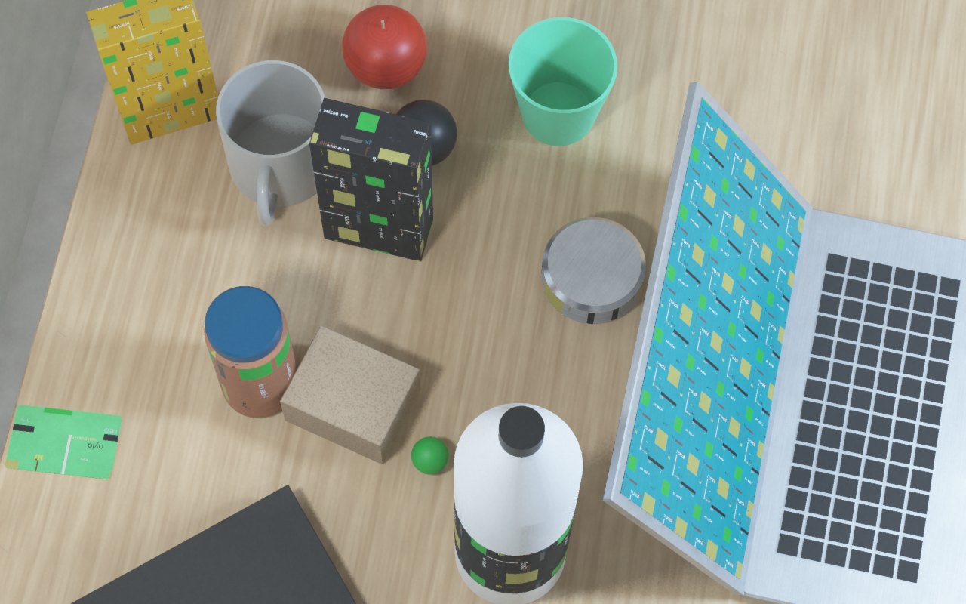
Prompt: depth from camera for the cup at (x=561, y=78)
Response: 171 cm

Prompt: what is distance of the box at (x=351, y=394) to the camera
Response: 156 cm

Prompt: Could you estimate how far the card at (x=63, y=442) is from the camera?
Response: 159 cm

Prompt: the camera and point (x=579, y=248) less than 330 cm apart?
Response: yes

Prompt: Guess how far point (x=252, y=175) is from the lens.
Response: 162 cm

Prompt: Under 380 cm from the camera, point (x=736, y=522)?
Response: yes

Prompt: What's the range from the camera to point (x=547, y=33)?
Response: 166 cm

